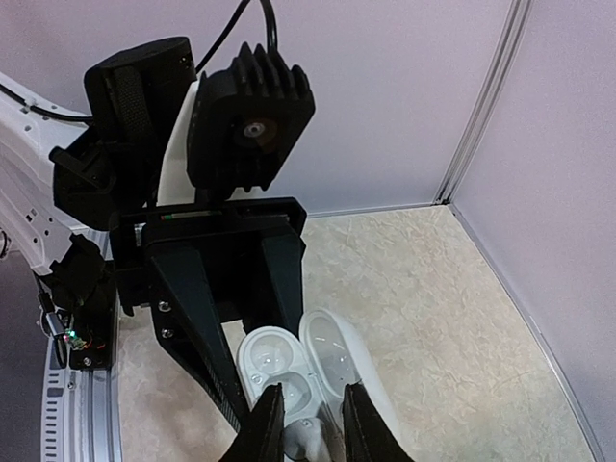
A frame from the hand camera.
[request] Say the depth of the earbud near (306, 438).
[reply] Around 9 centimetres.
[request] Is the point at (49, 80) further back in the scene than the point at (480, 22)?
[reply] No.
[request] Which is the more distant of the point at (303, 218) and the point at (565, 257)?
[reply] The point at (565, 257).
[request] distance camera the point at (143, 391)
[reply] Around 37 centimetres.
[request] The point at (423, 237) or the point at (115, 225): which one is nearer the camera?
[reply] The point at (115, 225).
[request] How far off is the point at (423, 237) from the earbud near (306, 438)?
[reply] Around 62 centimetres.
